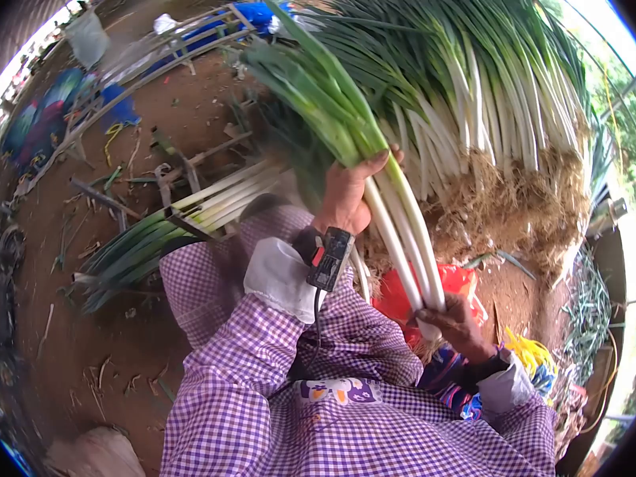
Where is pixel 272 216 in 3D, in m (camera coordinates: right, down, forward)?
(-0.073, -0.035, 0.384)

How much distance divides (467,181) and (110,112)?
214.5cm

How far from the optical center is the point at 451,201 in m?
0.56

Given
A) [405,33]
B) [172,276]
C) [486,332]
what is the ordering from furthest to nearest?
[486,332] > [405,33] > [172,276]

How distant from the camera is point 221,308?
370mm

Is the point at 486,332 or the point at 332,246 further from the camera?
the point at 486,332

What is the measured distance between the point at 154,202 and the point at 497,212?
54.56 inches

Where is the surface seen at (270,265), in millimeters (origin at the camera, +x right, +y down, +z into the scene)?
(-56, 32, 288)

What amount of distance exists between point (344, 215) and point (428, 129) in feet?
1.57

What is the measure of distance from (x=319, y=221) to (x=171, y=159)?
670mm

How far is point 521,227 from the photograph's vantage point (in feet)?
1.86

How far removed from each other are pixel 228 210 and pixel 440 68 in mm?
763

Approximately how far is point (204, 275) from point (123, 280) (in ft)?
1.57

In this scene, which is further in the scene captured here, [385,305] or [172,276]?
[385,305]

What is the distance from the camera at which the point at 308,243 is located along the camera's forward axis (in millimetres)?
299

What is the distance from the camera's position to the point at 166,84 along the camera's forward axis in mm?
1143

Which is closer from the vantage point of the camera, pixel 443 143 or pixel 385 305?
pixel 443 143

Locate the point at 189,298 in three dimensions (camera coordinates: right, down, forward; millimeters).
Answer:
(-210, 100, 352)

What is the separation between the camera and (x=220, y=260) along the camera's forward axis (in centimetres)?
44.9

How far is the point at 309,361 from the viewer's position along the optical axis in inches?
16.05

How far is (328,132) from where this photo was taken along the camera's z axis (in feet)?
1.09

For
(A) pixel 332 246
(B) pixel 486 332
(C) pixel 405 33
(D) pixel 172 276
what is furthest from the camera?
(B) pixel 486 332

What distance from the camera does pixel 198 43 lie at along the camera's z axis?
3.138ft
